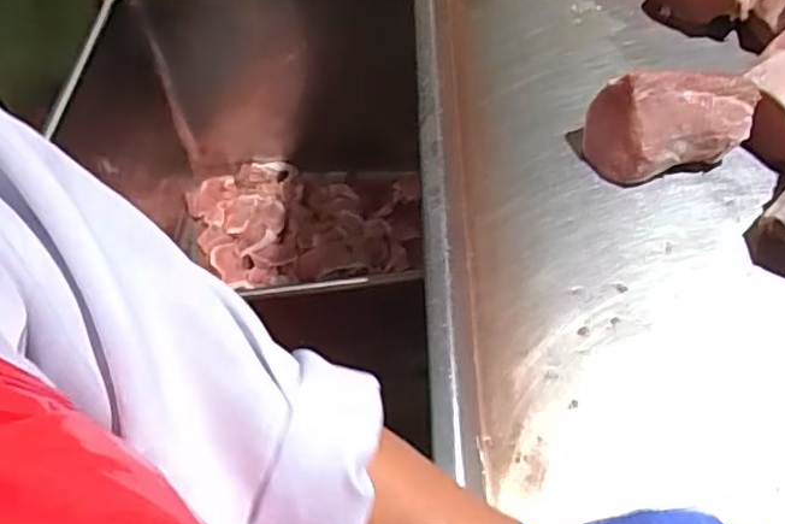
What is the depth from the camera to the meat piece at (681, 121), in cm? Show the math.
Edge pixels: (582, 128), (751, 128)
True span across the view ≈ 18.5 cm
Apparent span = 751 − 582 = 169 px
Focal length ≈ 700 px
Depth = focal length × true span / apparent span = 700 × 18.5 / 169 = 76.6 cm
